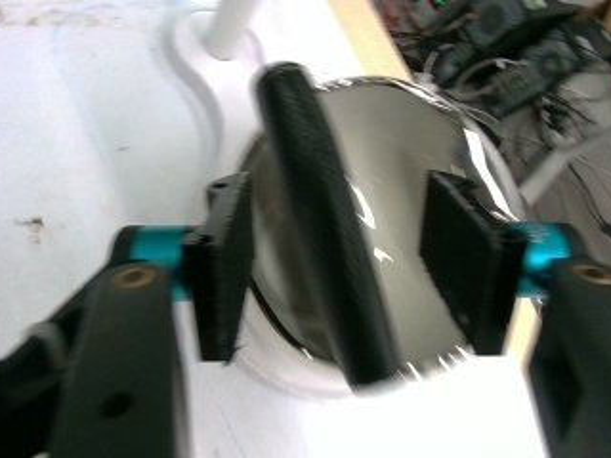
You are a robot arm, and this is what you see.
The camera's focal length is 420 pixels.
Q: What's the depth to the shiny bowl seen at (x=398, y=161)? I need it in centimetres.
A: 18.0 cm.
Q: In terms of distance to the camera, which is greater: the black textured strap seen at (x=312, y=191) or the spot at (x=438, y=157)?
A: The spot at (x=438, y=157).
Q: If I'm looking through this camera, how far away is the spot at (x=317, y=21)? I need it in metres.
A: 0.326 m.
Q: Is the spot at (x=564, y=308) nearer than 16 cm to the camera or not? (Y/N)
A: Y.
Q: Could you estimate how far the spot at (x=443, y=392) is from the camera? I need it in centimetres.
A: 26.8 cm.
